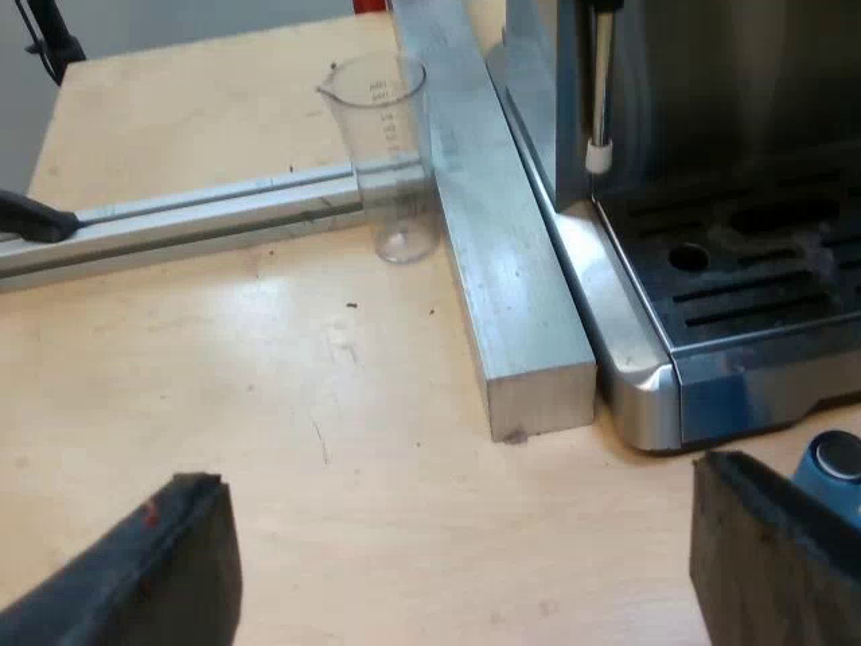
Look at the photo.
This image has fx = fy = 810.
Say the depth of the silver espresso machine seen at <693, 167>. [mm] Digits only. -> 429
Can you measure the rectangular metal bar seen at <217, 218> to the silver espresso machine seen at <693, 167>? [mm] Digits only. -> 280
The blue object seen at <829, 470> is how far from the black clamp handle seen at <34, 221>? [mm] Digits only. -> 448
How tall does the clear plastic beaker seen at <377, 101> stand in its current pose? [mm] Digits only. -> 111
